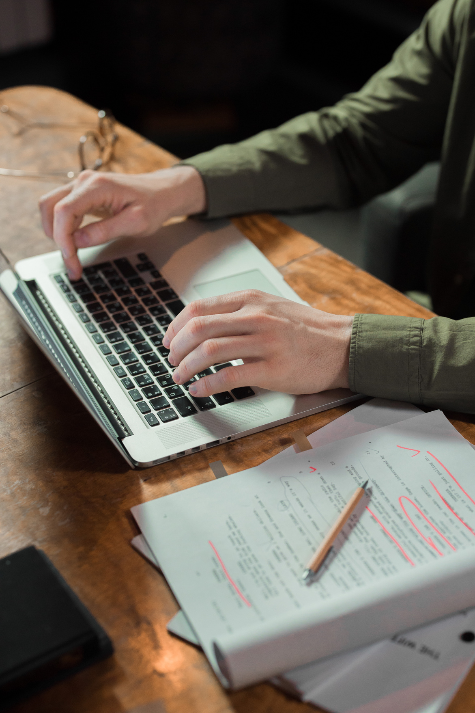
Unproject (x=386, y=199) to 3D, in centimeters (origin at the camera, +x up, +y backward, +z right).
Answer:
(33, -130, 32)

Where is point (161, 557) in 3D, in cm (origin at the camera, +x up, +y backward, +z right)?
(-17, -51, -6)

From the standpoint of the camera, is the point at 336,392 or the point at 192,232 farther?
the point at 192,232

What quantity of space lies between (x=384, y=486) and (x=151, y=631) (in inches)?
9.4

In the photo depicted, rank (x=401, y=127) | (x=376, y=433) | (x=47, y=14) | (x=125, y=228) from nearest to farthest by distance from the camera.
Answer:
(x=376, y=433) → (x=125, y=228) → (x=401, y=127) → (x=47, y=14)

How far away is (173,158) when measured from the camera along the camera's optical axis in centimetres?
111

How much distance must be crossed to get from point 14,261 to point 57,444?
366mm

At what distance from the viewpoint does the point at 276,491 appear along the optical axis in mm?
558

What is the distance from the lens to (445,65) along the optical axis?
1023mm

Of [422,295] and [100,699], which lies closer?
[100,699]

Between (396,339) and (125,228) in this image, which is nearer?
(396,339)

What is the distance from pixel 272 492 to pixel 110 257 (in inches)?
18.2

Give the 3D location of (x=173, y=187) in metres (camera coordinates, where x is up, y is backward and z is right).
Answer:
(0.25, -0.90, -0.09)

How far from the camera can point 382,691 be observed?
1.41 feet

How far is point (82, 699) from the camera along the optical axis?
428 mm

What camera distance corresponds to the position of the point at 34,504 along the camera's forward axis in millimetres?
562

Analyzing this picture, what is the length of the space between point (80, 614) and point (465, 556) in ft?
0.97

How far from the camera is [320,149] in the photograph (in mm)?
1021

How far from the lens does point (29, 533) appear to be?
1.77ft

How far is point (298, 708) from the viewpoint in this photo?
1.39 ft

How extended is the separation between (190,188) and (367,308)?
1.08 feet

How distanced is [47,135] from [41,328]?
0.62 meters

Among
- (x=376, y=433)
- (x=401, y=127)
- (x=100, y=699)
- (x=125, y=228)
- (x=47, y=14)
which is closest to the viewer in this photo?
(x=100, y=699)
